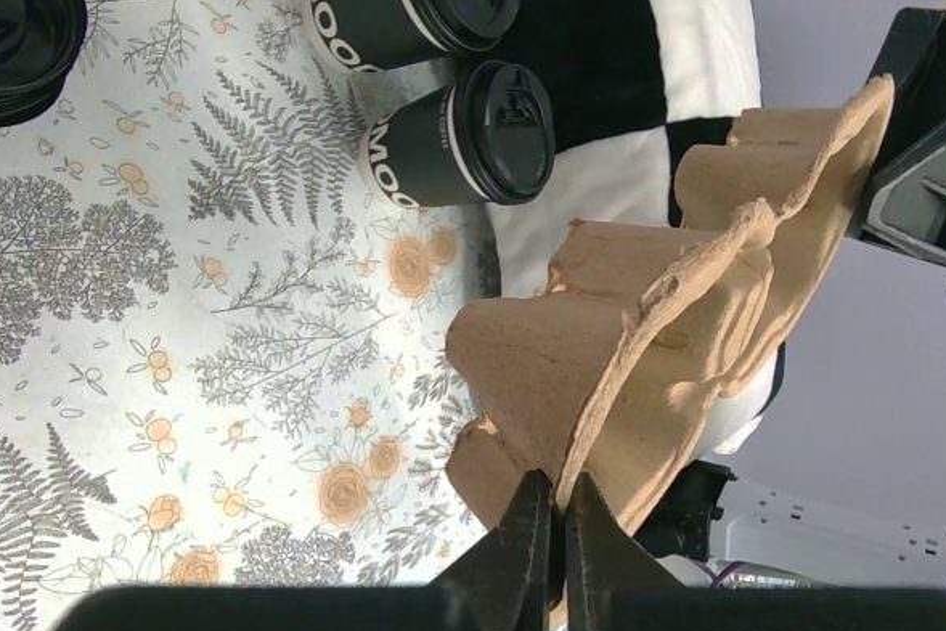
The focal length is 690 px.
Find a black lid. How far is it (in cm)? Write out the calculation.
Position in the image: (506, 97)
Opposite edges: (504, 65), (516, 201)
Apparent size = √((516 - 504)² + (201 - 65)²) = 137 px
True size ≈ 8.1 cm
Distance = focal length · true size / apparent size = 690 · 8.1 / 137 = 40.8 cm
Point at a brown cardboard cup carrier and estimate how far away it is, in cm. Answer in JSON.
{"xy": [601, 362], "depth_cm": 13.5}
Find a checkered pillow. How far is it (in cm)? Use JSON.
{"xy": [643, 61], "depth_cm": 50.3}
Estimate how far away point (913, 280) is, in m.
0.768
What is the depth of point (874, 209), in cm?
24.7
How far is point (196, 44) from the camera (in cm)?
38.2
